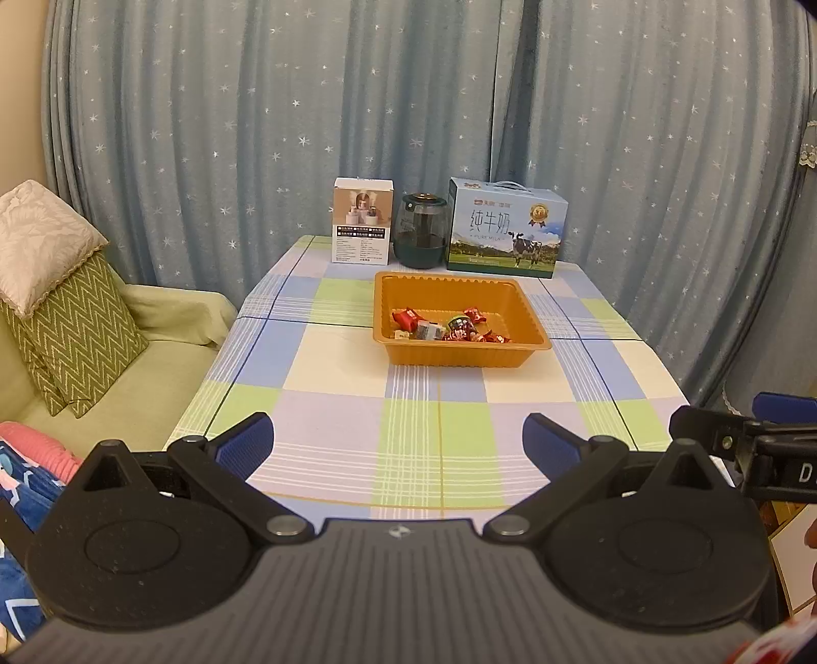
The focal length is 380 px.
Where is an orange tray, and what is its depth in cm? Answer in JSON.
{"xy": [460, 353], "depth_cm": 57.0}
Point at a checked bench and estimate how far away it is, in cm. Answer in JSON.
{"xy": [434, 434], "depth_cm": 48.0}
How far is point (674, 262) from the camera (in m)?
1.12
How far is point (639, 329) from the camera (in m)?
1.30
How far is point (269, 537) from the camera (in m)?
0.06
